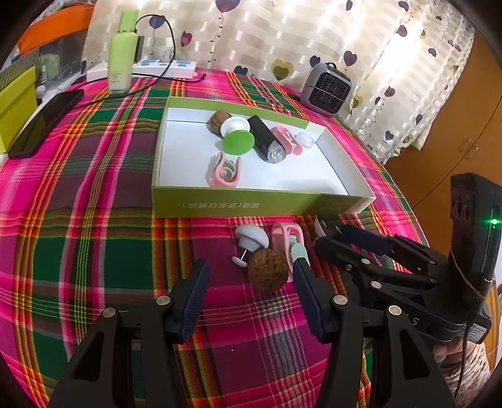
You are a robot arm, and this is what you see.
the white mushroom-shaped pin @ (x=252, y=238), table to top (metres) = 0.022
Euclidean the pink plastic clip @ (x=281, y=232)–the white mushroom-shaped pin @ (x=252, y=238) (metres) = 0.028
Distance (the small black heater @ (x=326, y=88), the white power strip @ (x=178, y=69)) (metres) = 0.341
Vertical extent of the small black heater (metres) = 0.122
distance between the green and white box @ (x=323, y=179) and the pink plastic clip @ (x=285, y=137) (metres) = 0.075
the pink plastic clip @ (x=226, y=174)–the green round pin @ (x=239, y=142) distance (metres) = 0.047
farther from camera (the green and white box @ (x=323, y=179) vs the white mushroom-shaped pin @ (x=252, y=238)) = green and white box
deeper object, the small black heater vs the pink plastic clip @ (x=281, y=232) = small black heater
